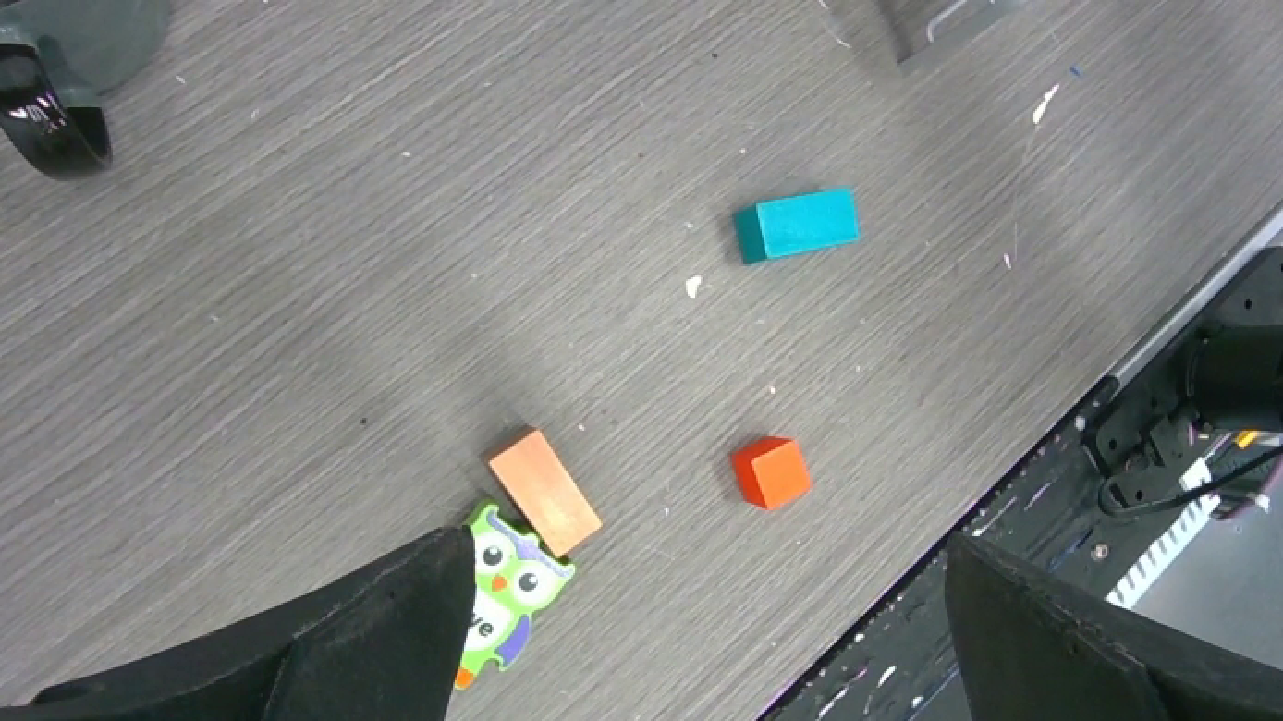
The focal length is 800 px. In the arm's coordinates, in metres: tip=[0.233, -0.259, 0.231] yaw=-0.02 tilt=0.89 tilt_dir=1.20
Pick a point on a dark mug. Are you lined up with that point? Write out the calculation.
Dark mug: at (48, 50)
Going straight down, the gripper lands at: (531, 471)
Offset right in the image ≈ -0.142 m
Offset up in the image ≈ 0.128 m
Image right, in the arm's axes = (cos(yaw), sin(yaw)) = (cos(-0.02), sin(-0.02)) = (1.000, -0.020)
Image up, in the arm's axes = (-sin(yaw), cos(yaw)) = (0.020, 1.000)
Move = offset right × image right + offset up × image up = -0.142 × (1.000, -0.020) + 0.128 × (0.020, 1.000) = (-0.139, 0.131) m
Goal = tip + move = (0.233, -0.259) + (-0.139, 0.131) = (0.094, -0.128) m
Length of the move = √((-0.139)² + 0.131²) = 0.191 m
Lined up (within 0.02 m)? 0.191 ≥ 0.02, so no
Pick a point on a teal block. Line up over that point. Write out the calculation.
Teal block: at (805, 222)
Going straight down, the gripper lands at: (531, 471)
Offset right in the image ≈ 0.122 m
Offset up in the image ≈ 0.109 m
Image right, in the arm's axes = (cos(yaw), sin(yaw)) = (cos(-0.02), sin(-0.02)) = (1.000, -0.020)
Image up, in the arm's axes = (-sin(yaw), cos(yaw)) = (0.020, 1.000)
Move = offset right × image right + offset up × image up = 0.122 × (1.000, -0.020) + 0.109 × (0.020, 1.000) = (0.124, 0.107) m
Goal = tip + move = (0.233, -0.259) + (0.124, 0.107) = (0.357, -0.152) m
Length of the move = √(0.124² + 0.107²) = 0.164 m
Lined up already (within 0.02 m)? 0.164 ≥ 0.02, so no
